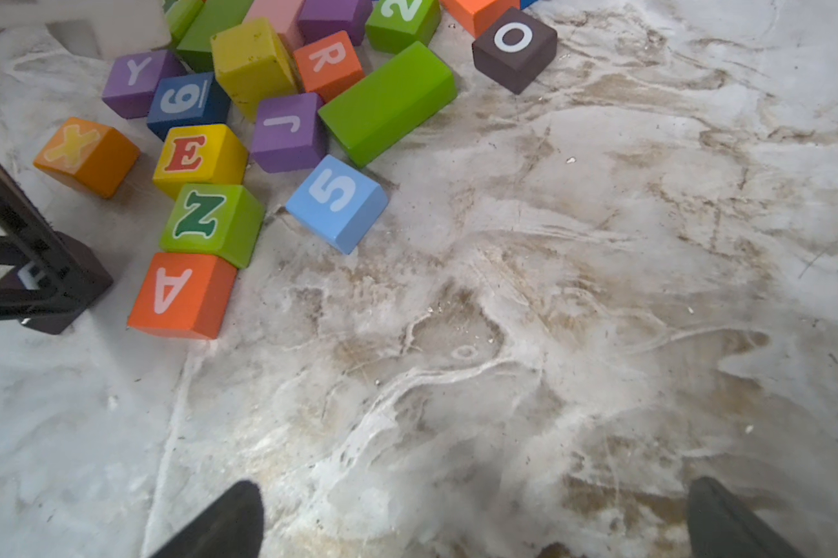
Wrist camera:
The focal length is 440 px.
Depth-wise, along the approach, the plain green block at (370, 117) lies in front of the fingers by 138 mm.
In the tool frame, the yellow cube at (203, 151) is offset from the fingertips by 122 mm left, 40 mm up and 128 mm forward.
The side-to-side move that centers the gripper on the plain green block at (370, 117) is 49 mm left.
